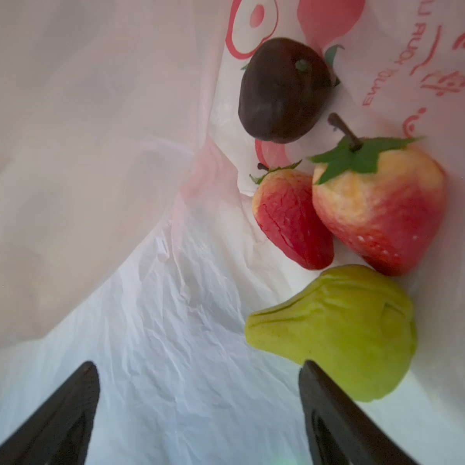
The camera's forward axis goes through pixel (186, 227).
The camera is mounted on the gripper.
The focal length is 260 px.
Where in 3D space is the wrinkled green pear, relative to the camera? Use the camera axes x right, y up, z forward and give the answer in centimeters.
(6.6, -4.5, 12.0)
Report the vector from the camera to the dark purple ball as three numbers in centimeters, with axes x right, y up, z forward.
(5.6, 8.2, 16.7)
